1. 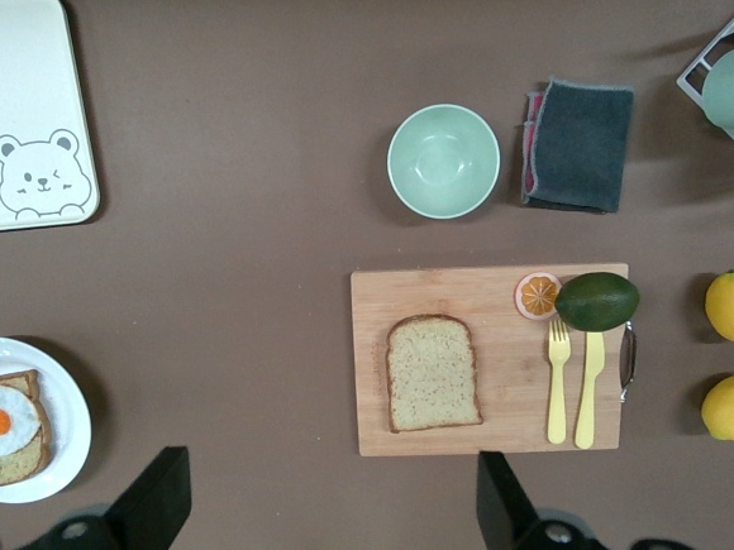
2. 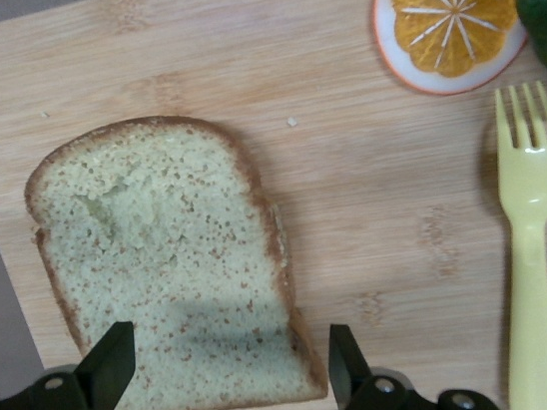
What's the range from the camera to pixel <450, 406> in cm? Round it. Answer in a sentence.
The distance between the lens and pixel <450, 406> is 10 cm.
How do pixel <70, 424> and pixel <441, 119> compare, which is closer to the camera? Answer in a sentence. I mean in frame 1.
Looking at pixel <70, 424> and pixel <441, 119>, the camera sits closer to pixel <441, 119>.
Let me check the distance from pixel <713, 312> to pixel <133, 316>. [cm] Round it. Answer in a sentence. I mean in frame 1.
A straight line from pixel <713, 312> to pixel <133, 316> would be 70 cm long.
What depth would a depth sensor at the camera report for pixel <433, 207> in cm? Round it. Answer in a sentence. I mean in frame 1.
The camera is separated from pixel <433, 207> by 55 cm.
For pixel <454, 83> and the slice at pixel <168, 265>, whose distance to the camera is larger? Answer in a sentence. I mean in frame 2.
Between pixel <454, 83> and the slice at pixel <168, 265>, the greater distance from the camera belongs to the slice at pixel <168, 265>.
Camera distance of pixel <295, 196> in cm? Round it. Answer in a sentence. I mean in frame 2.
Pixel <295, 196> has a depth from the camera of 17 cm.
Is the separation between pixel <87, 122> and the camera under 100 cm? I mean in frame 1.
yes
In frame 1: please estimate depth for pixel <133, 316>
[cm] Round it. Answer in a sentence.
In camera coordinates, pixel <133, 316> has a depth of 62 cm.
